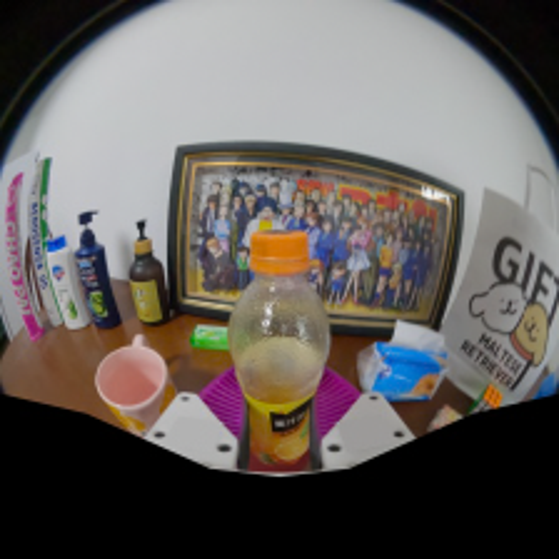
I'm trying to tell which is farther from the camera, the pink cup or the point at (315, 265). Answer: The point at (315, 265)
Estimate how far from the lens the point at (343, 370) is. Answer: Approximately 34 cm
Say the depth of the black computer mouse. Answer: I can't tell, because I don't see any black computer mouse.
